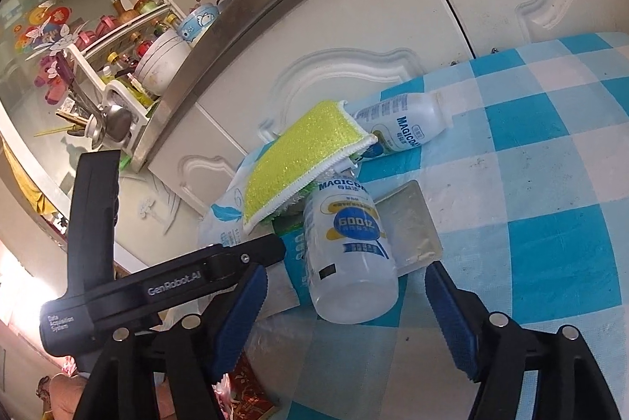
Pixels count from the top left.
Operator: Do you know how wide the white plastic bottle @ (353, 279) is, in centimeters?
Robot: ~3.7 centimeters
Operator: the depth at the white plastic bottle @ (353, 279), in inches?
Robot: ~3.8 inches
